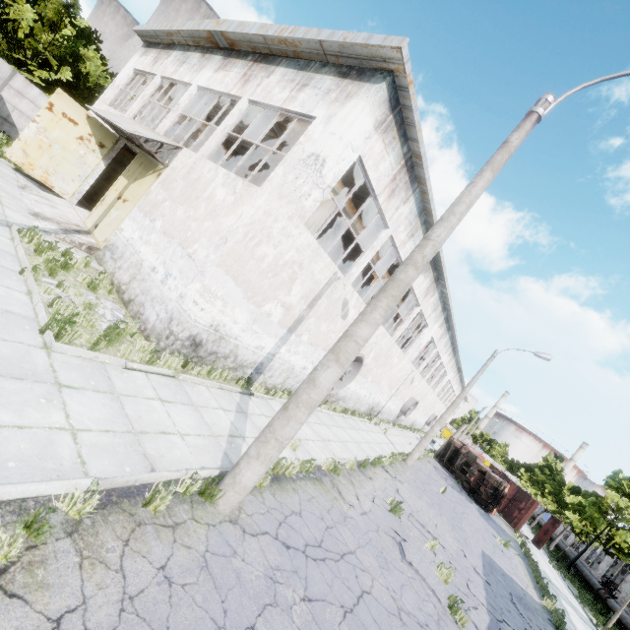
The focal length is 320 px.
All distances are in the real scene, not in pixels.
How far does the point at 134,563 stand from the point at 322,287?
904 centimetres

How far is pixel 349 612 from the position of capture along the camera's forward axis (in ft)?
17.4

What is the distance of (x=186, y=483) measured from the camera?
4.99 metres

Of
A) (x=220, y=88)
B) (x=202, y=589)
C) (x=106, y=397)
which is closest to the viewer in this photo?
(x=202, y=589)

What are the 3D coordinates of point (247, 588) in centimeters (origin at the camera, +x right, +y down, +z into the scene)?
(-93, 377, 435)

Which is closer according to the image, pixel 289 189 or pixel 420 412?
pixel 289 189

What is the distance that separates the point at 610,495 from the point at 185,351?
3417 centimetres

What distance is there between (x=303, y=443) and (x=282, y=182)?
26.7 ft

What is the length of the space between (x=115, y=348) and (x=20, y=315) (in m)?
1.84

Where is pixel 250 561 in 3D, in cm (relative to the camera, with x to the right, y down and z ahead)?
(-98, 374, 478)

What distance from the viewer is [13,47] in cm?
1962

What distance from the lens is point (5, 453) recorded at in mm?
3668

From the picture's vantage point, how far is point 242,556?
187 inches

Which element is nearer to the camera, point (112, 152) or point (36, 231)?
point (36, 231)

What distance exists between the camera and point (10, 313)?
19.2 ft

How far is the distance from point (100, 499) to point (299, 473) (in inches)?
209

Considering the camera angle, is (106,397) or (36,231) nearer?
(106,397)

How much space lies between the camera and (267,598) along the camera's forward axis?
14.5 ft

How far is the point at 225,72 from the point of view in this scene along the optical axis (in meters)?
12.6

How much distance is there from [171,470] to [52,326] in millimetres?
3598

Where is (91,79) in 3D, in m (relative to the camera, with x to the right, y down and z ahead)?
(-16.07, -16.92, 22.61)

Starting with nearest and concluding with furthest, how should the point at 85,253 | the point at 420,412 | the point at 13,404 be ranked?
the point at 13,404 < the point at 85,253 < the point at 420,412

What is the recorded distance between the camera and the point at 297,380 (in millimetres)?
13906
